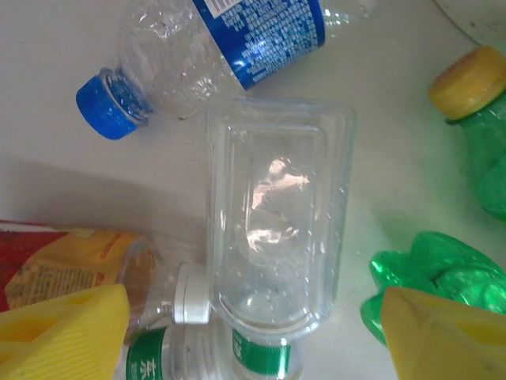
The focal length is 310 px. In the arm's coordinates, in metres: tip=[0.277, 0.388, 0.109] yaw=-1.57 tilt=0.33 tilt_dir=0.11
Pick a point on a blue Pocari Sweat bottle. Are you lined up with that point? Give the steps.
Blue Pocari Sweat bottle: pixel (186, 51)
Going straight down, the gripper lands at: (258, 262)
Gap right in the image ≈ -0.029 m
Gap up in the image ≈ 0.083 m
Image right, in the arm's axes = (cos(yaw), sin(yaw)) = (cos(-1.57), sin(-1.57)) = (0.001, -1.000)
Image up, in the arm's axes = (-sin(yaw), cos(yaw)) = (1.000, 0.001)
Move = gap right × image right + gap up × image up = -0.029 × (0.001, -1.000) + 0.083 × (1.000, 0.001) = (0.083, 0.029) m
Goal = tip + move = (0.277, 0.388) + (0.083, 0.029) = (0.360, 0.417) m
Distance to move = √(0.083² + 0.029²) = 0.088 m
Lined up (within 0.02 m)? 0.088 ≥ 0.02, so no
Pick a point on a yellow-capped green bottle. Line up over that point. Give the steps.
Yellow-capped green bottle: pixel (468, 93)
Going straight down, the gripper lands at: (258, 262)
Gap right in the image ≈ 0.087 m
Gap up in the image ≈ 0.068 m
Image right, in the arm's axes = (cos(yaw), sin(yaw)) = (cos(-1.57), sin(-1.57)) = (0.001, -1.000)
Image up, in the arm's axes = (-sin(yaw), cos(yaw)) = (1.000, 0.001)
Move = gap right × image right + gap up × image up = 0.087 × (0.001, -1.000) + 0.068 × (1.000, 0.001) = (0.068, -0.087) m
Goal = tip + move = (0.277, 0.388) + (0.068, -0.087) = (0.345, 0.301) m
Distance to move = √(0.068² + (-0.087)²) = 0.110 m
Lined up before moving (within 0.02 m)? 0.110 ≥ 0.02, so no
